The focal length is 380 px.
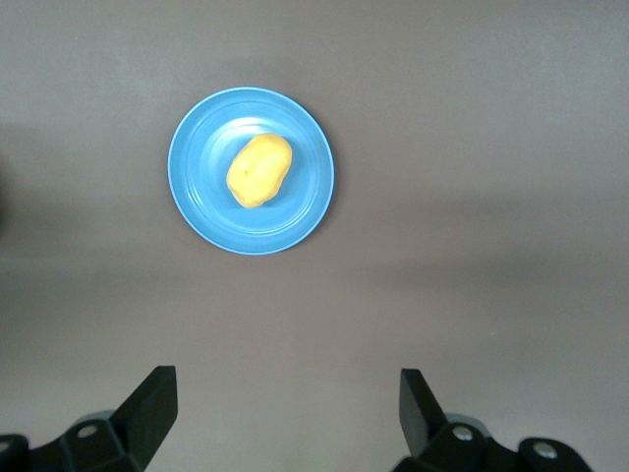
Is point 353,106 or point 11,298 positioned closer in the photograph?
point 353,106

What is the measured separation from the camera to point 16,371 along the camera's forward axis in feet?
1.888

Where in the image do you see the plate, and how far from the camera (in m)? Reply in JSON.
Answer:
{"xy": [201, 186], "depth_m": 0.474}

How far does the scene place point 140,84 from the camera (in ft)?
1.488

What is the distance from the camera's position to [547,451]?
0.307 feet

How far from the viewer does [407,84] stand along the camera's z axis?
0.443m

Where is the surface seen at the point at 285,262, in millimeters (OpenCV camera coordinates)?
(-42, 33, 509)

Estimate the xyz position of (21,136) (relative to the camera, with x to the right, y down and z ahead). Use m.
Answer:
(-0.374, -0.128, 0.476)

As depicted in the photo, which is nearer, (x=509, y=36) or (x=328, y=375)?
(x=509, y=36)

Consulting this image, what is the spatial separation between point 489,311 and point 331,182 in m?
0.282

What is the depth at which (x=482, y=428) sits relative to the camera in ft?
1.877

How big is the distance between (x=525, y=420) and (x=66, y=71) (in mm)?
784

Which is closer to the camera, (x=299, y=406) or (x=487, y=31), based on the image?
(x=487, y=31)

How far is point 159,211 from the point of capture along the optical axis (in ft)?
1.630

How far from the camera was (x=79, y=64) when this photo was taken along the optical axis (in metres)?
0.450

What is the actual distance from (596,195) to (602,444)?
1.281ft

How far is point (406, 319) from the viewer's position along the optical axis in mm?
526

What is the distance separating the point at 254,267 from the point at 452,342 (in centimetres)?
29.6
